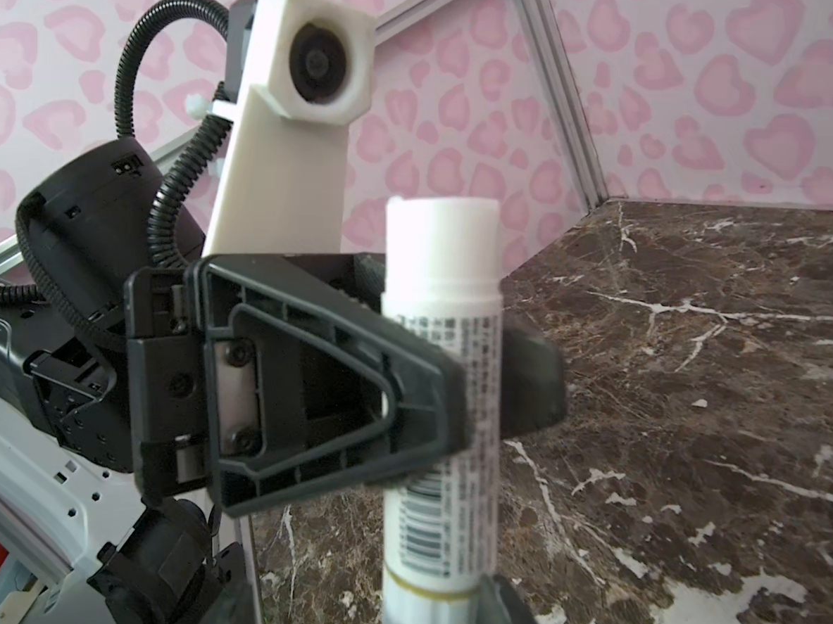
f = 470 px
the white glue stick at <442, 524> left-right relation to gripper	right
